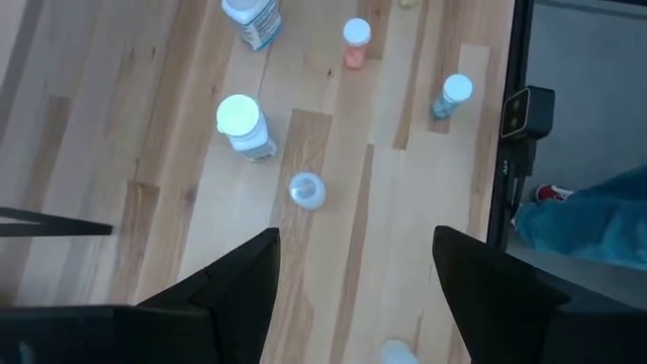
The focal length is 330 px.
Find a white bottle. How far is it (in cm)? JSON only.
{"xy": [241, 121], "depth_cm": 29.0}
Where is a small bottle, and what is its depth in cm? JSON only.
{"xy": [457, 87], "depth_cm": 30.9}
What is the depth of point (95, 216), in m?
0.371
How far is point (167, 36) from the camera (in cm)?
39.6
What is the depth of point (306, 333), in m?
0.346
